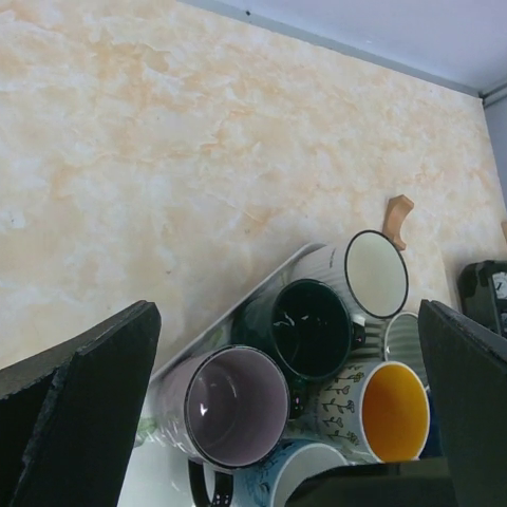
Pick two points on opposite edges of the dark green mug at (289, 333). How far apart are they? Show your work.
True size ≈ 9.8 cm
Endpoints: (252, 299), (334, 373)
Size in the image = √((334 − 252)² + (373 − 299)²) = 110 px
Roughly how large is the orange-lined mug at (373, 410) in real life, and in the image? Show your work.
True size ≈ 10.4 cm
Endpoints: (319, 389), (428, 431)
Size in the image = √((428 − 319)² + (431 − 389)²) = 117 px
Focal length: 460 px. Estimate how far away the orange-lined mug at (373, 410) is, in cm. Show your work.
Depth = focal length × true size ÷ size in the image = 460 × 10.4 ÷ 117 = 40.9 cm
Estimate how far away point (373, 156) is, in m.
0.641
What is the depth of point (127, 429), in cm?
11.9
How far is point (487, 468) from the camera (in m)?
0.099
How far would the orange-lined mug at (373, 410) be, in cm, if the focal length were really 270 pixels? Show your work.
Depth = focal length × true size ÷ size in the image = 270 × 10.4 ÷ 117 = 24.0 cm
